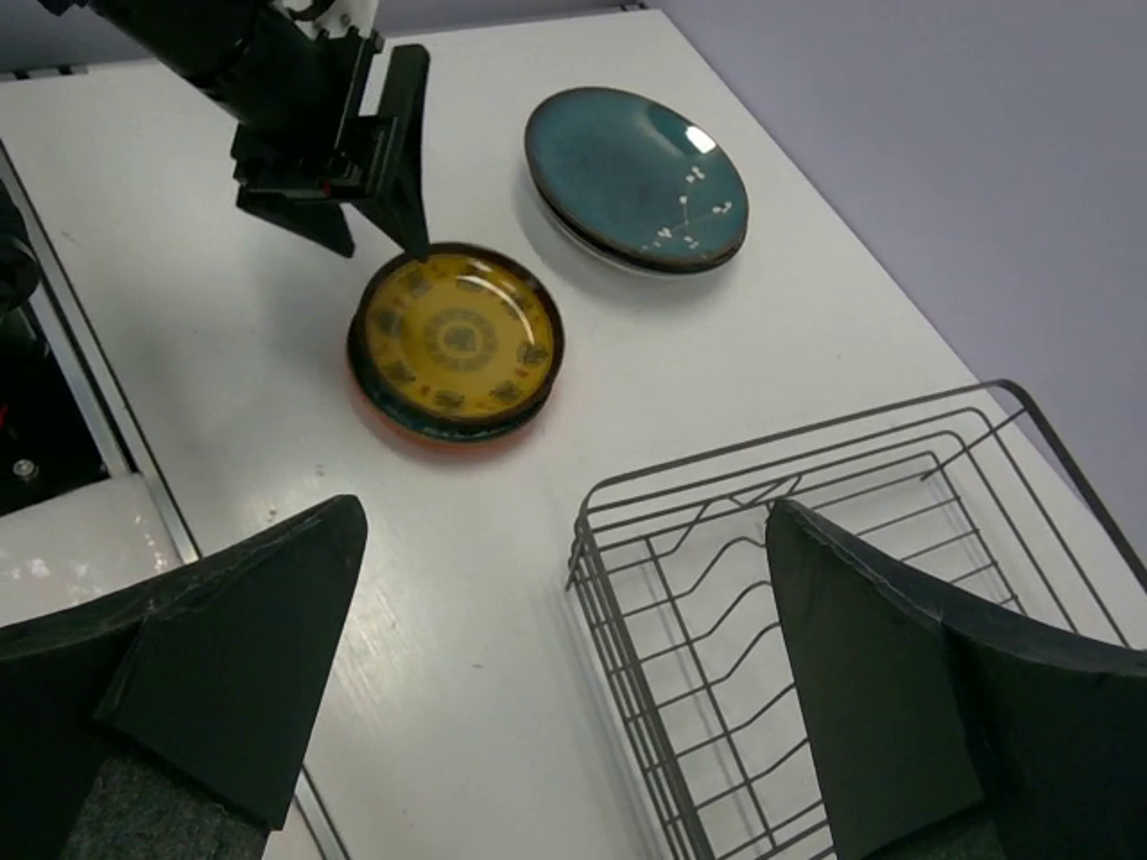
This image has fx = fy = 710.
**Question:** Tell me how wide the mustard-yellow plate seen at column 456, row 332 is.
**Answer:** Best guess: 147 mm.

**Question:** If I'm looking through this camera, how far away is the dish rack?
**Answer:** Around 627 mm.

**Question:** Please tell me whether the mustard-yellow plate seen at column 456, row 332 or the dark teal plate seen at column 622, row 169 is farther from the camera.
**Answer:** It would be the dark teal plate.

